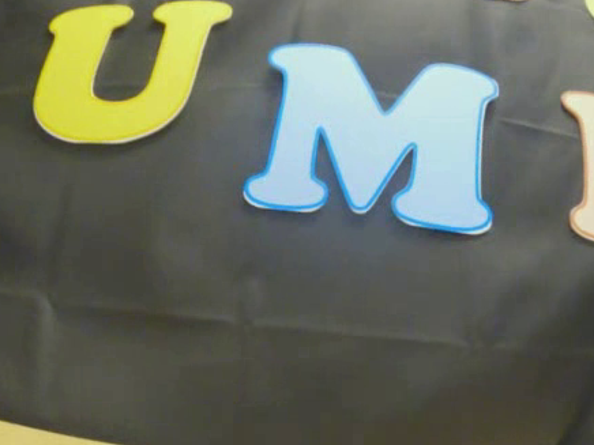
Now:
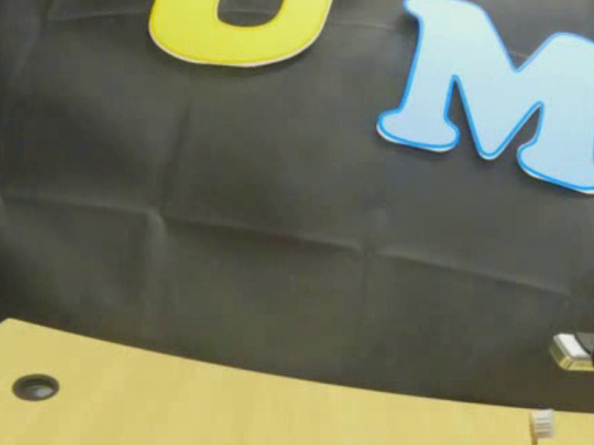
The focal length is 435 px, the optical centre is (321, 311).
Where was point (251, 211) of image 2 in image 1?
[128, 289]
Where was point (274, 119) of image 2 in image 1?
[144, 195]
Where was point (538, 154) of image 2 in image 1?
[414, 200]
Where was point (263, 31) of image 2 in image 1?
[134, 105]
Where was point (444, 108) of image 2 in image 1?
[311, 164]
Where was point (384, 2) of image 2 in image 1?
[253, 57]
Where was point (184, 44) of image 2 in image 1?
[63, 123]
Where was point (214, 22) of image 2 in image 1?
[90, 98]
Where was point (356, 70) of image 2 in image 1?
[225, 134]
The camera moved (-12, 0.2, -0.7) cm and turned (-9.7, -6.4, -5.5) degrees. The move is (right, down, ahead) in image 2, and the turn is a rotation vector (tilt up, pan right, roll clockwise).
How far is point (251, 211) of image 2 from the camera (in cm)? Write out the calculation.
In image 1: (128, 289)
Lens distortion: too large to triangulate
Depth ≈ 70.4 cm
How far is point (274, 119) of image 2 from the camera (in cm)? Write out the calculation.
In image 1: (144, 195)
Lens distortion: too large to triangulate
Depth ≈ 65.4 cm
